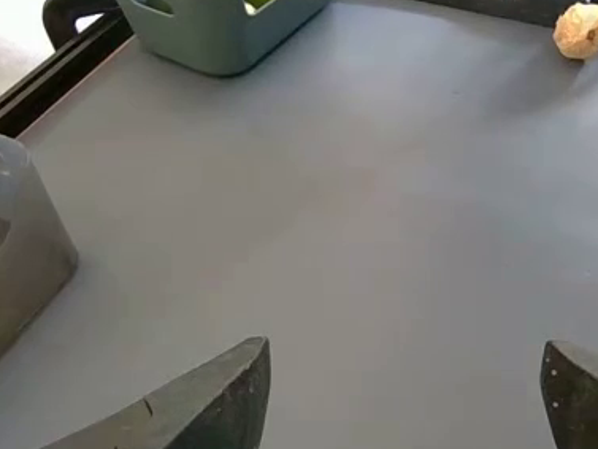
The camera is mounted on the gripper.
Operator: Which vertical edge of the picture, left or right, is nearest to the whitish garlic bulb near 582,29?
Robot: right
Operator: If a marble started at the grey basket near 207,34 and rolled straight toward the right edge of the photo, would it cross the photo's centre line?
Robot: yes
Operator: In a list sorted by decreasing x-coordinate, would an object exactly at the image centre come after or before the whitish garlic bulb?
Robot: after
